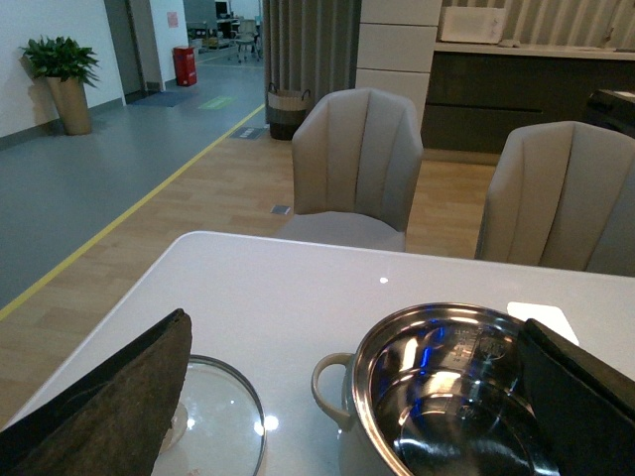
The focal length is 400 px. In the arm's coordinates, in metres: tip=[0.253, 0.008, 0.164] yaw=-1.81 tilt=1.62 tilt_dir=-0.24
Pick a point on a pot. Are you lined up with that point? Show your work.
Pot: at (435, 404)
Going straight down, the gripper lands: below the picture
Offset right in the picture ≈ 0.132 m
Offset up in the picture ≈ 0.226 m
Picture right, in the arm's axes = (cos(yaw), sin(yaw)) = (cos(-1.81), sin(-1.81)) = (-0.237, -0.972)
Picture up, in the arm's axes = (-sin(yaw), cos(yaw)) = (0.972, -0.237)
Move = offset right × picture right + offset up × picture up = 0.132 × (-0.237, -0.972) + 0.226 × (0.972, -0.237) = (0.188, -0.182) m
Goal = tip + move = (0.253, 0.008) + (0.188, -0.182) = (0.441, -0.174) m
Distance to move = √(0.188² + (-0.182)²) = 0.262 m
Lined up (within 0.02 m)? 0.262 ≥ 0.02, so no
